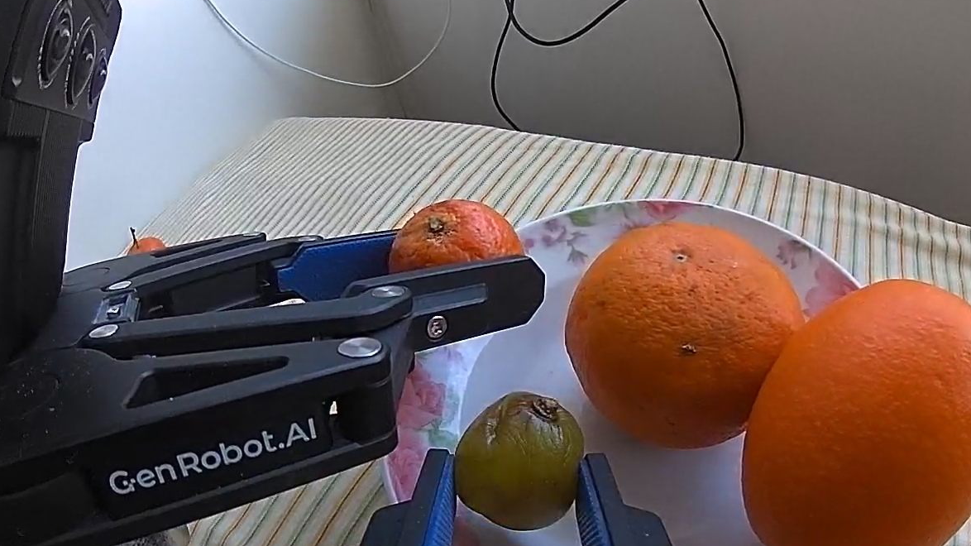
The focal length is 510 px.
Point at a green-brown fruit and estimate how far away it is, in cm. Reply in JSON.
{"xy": [519, 461], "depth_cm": 10.7}
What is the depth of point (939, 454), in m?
0.069
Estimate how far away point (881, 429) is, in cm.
7.6
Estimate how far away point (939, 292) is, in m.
0.083
